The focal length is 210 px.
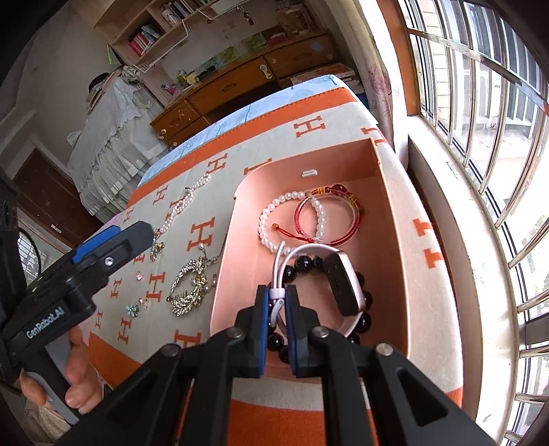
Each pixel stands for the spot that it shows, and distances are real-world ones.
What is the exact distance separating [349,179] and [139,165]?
5.080 feet

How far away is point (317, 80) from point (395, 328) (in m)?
0.504

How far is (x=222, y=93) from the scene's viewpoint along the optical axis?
3.017 ft

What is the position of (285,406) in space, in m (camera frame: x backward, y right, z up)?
(-0.123, 0.008, -0.131)

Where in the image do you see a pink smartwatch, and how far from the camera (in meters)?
(343, 285), 0.129 meters

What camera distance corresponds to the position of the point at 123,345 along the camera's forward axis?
0.243 metres

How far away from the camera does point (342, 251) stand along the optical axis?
0.437 ft

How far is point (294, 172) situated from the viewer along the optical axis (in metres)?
0.196

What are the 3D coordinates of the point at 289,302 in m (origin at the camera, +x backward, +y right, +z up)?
(-0.100, 0.007, -0.033)

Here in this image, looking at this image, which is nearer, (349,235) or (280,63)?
(349,235)

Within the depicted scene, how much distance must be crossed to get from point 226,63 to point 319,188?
5.113 ft

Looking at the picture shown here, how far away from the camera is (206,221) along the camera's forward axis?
278 millimetres

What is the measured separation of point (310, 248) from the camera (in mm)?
157

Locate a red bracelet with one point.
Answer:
(343, 220)

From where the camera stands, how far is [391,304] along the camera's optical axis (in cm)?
12.3

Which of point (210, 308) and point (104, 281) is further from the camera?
point (210, 308)

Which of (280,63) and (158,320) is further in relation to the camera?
(280,63)

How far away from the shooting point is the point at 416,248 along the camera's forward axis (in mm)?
138

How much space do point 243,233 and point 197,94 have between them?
3.764ft

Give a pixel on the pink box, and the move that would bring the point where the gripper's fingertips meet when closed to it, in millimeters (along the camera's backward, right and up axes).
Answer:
(391, 213), offset (11, 72, 51)

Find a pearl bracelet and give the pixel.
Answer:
(271, 220)

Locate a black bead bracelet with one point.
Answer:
(305, 262)
